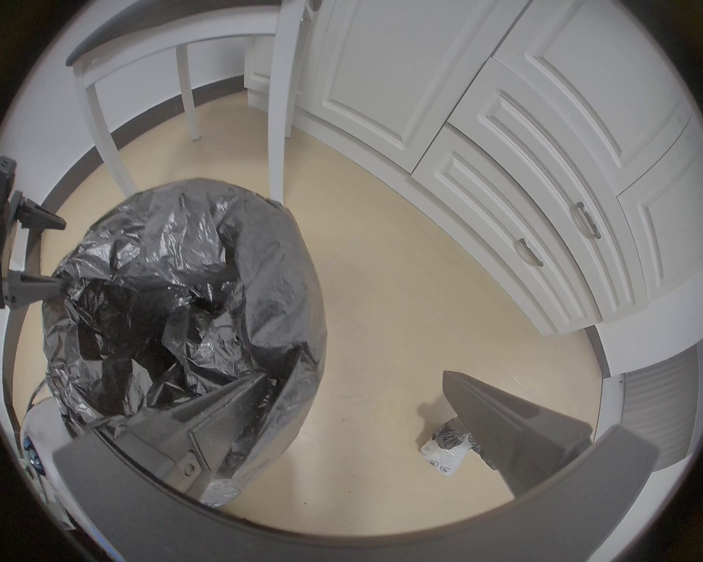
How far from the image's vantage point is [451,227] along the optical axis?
1.771ft

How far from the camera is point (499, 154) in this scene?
0.998 ft

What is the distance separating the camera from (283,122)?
0.716 ft

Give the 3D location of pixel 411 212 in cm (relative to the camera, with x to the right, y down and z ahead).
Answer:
(18.7, -21.2, 55.3)

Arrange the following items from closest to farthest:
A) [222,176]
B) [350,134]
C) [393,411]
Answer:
[393,411]
[222,176]
[350,134]

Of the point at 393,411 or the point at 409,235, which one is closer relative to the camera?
the point at 393,411

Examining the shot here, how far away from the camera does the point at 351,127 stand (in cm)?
47.5

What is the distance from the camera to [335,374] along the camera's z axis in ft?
1.06

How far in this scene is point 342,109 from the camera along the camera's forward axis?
44.2cm

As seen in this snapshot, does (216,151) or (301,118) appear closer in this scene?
(216,151)

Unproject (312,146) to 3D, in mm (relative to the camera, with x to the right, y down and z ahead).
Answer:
(-132, -455, 552)

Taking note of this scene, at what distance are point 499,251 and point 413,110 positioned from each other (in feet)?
1.49

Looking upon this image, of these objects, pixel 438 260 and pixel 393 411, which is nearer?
pixel 393 411

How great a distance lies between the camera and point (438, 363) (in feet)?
1.27

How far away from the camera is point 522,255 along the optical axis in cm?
42.8

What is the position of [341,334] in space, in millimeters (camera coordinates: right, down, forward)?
(-19, 102, 353)

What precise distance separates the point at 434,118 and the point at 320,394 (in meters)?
0.64

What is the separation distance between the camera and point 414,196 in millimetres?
544

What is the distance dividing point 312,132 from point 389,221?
0.44 metres

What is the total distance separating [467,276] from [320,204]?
46.8 centimetres

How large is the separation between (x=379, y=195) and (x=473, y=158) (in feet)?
0.91

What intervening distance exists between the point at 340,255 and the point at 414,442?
0.43 m

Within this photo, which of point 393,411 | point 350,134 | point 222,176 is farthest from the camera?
point 350,134
